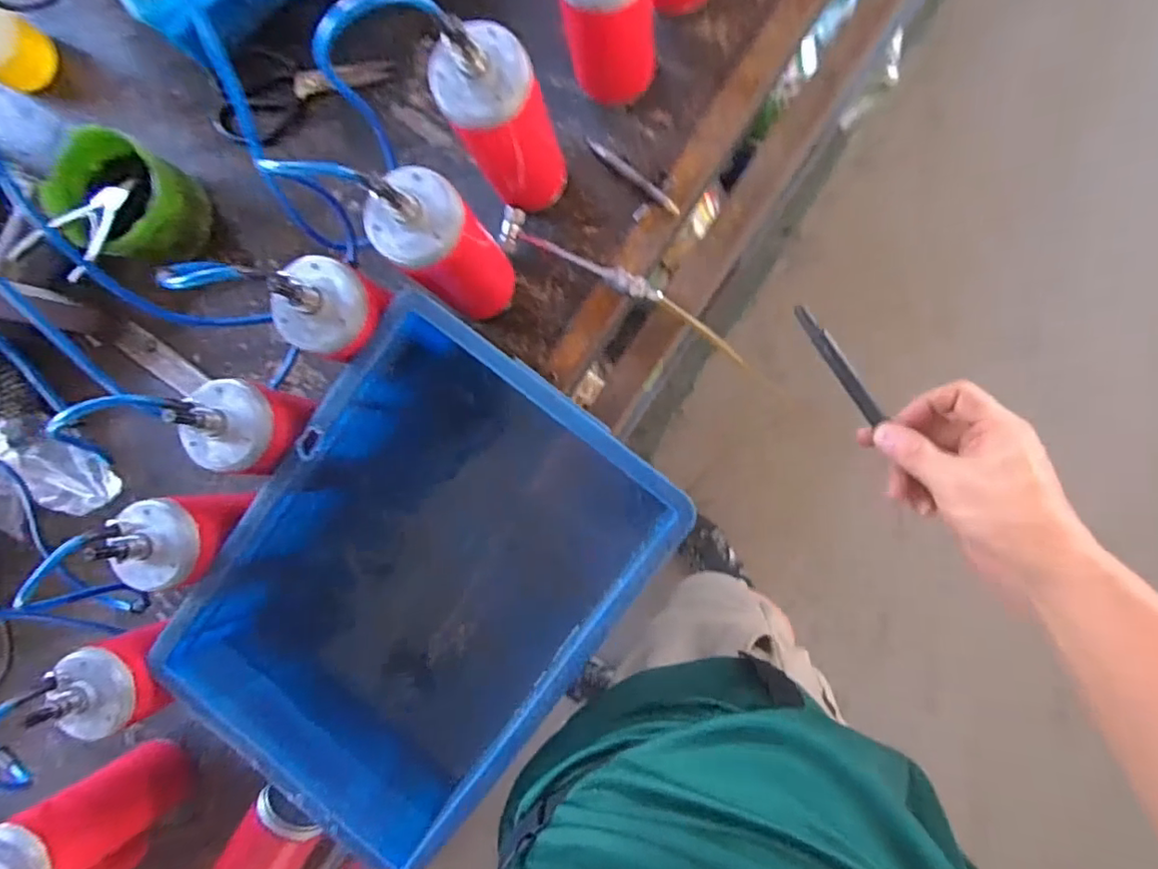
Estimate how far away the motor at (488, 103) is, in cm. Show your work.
Edge pixels: (458, 20), (526, 213)
Actual size ≈ 17.9 cm
Size in the image = √((526 - 458)² + (213 - 20)²) = 205 px
Focal length ≈ 580 px
Depth = focal length × actual size / size in the image = 580 × 17.9 / 205 = 50.6 cm
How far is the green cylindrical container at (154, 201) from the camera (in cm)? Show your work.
Edge pixels: (56, 157), (205, 251)
Actual size ≈ 18.2 cm
Size in the image = √((205 - 56)² + (251 - 157)²) = 176 px
Depth = focal length × actual size / size in the image = 580 × 18.2 / 176 = 60.0 cm
